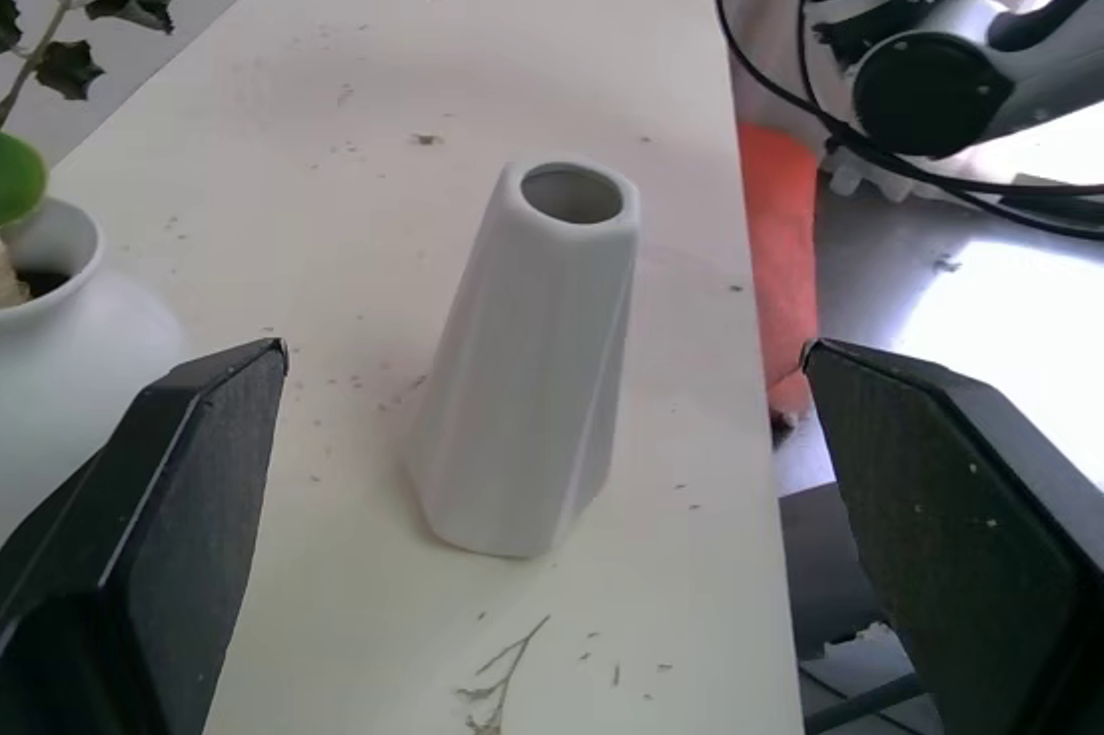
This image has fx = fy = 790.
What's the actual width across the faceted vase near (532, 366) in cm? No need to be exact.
6 centimeters

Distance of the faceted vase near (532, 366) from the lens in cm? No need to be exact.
23 centimeters

